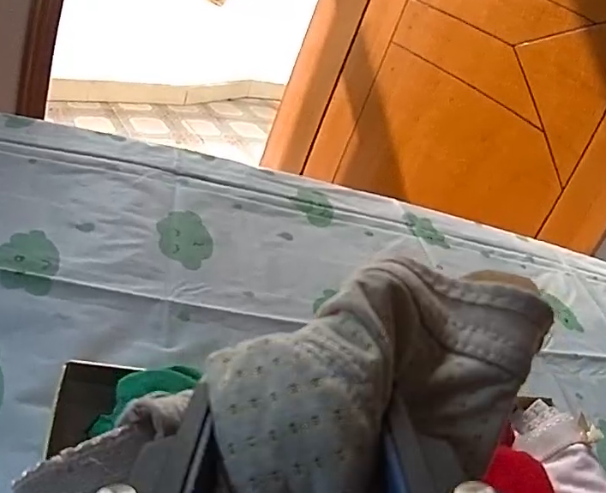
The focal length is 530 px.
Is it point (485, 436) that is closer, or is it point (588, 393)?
point (485, 436)

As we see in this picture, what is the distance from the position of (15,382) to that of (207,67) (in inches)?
95.52

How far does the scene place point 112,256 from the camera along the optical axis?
1.013 ft

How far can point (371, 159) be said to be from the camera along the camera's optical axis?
1.211 metres

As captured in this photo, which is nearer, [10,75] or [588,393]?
[588,393]

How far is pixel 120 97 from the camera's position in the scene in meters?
2.229

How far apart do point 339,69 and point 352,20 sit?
0.130m

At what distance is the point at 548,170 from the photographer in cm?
88.9

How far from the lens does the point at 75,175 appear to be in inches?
14.46

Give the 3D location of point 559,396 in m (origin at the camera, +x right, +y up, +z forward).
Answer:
(0.197, -0.114, 0.360)

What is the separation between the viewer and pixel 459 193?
1039 mm

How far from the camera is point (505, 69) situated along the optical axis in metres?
0.927

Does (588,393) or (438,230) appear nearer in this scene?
(588,393)

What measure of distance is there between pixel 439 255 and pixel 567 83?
0.588m

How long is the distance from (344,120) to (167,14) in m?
1.347

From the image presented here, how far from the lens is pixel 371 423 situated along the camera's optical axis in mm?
101

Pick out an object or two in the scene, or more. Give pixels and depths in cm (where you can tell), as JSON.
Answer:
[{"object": "open wooden door", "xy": [525, 22], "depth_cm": 87.8}, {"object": "green garment", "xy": [147, 385]}, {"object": "grey dotted underwear", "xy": [303, 449], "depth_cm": 9.7}]

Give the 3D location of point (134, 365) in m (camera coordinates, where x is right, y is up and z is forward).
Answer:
(-0.084, -0.059, 0.249)
